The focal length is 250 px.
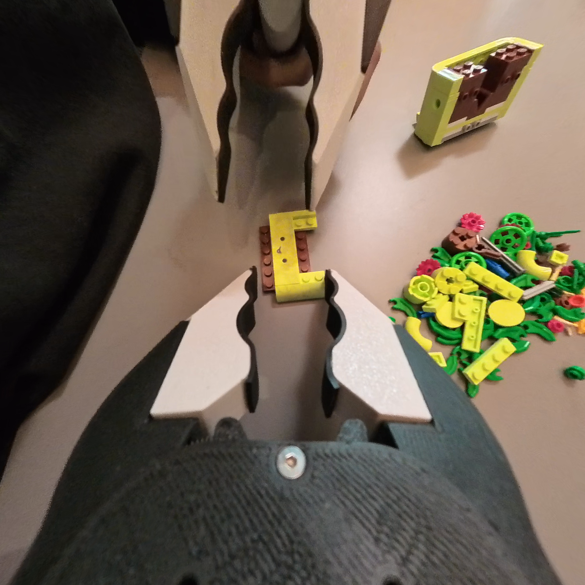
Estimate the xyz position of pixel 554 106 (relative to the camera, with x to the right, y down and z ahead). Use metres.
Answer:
(0.208, -0.148, 0.195)

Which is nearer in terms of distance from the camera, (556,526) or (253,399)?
(253,399)

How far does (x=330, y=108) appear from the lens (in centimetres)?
11.6

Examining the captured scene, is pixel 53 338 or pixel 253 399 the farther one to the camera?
pixel 53 338

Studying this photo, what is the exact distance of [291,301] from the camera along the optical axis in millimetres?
159

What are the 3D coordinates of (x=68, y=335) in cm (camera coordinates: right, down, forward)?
(-13.5, 2.6, 14.8)

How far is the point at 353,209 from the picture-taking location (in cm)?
17.8

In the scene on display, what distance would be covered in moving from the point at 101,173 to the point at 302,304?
15.5 cm

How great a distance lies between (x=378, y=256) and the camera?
0.17 m

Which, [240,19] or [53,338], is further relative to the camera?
[53,338]

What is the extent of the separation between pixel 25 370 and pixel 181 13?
0.619ft

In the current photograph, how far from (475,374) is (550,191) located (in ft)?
0.49

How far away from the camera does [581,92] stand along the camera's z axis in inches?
7.80

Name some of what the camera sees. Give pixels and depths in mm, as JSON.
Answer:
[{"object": "half-built brick block", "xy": [474, 95], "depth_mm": 162}, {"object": "small brick assembly", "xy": [291, 256], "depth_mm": 159}, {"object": "beige counter", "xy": [443, 196], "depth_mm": 177}]

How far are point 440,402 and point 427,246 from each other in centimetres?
12.8

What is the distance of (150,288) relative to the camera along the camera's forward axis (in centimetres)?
16.7

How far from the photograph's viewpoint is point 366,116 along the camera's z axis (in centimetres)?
20.4

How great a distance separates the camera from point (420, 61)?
22.0 cm
